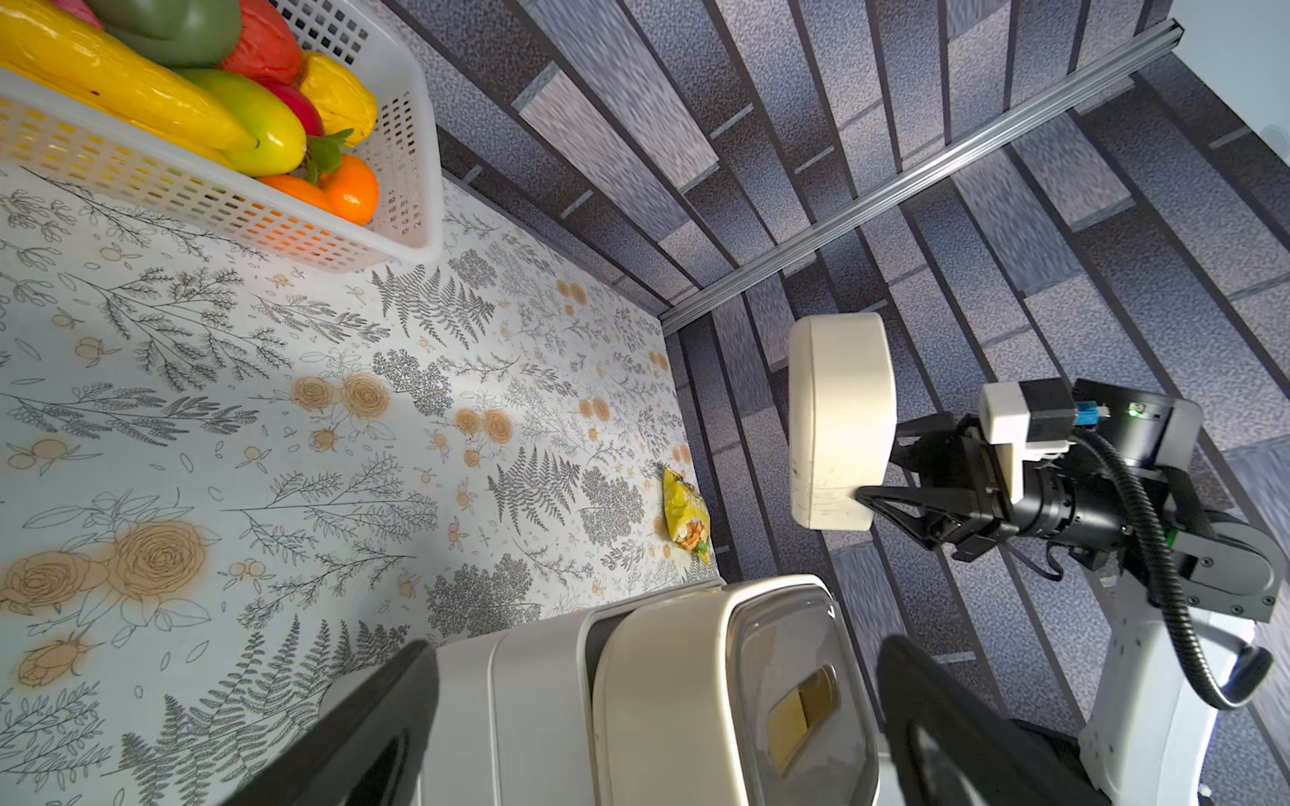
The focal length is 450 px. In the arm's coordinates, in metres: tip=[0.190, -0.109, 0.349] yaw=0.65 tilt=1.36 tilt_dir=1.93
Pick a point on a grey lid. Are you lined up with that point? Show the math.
Grey lid: pixel (808, 762)
Going straight down, the gripper lands at: (154, 777)
Gap right in the picture ≈ 0.164 m
Gap up in the picture ≈ -0.002 m
Picture right, in the arm's axes = (cos(yaw), sin(yaw)) = (cos(0.65), sin(0.65)) = (0.796, 0.605)
Picture up, in the arm's axes = (-sin(yaw), cos(yaw)) = (-0.605, 0.796)
Move = gap right × picture right + gap up × picture up = 0.164 × (0.796, 0.605) + (-0.002) × (-0.605, 0.796) = (0.132, 0.098) m
New position = tip + move = (0.190, -0.109) + (0.132, 0.098) = (0.322, -0.011) m
Length of the move = √(0.132² + 0.098²) = 0.164 m
Lined up (within 0.02 m)? 0.164 ≥ 0.02, so no
